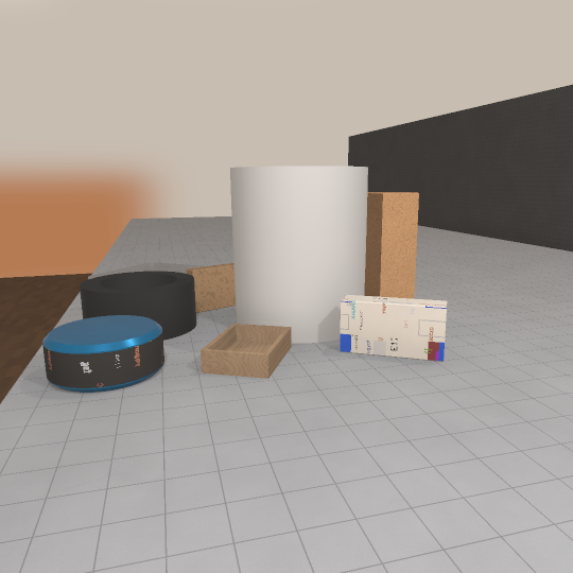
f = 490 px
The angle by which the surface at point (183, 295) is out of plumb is 0°.
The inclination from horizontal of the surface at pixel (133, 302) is 90°.
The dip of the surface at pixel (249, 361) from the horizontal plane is 90°.
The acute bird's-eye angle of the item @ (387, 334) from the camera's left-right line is 18°.
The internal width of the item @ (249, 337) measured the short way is 0.046 metres.
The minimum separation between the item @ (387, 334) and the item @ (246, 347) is 0.044 metres.
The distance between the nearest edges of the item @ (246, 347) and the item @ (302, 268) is 0.009 metres.
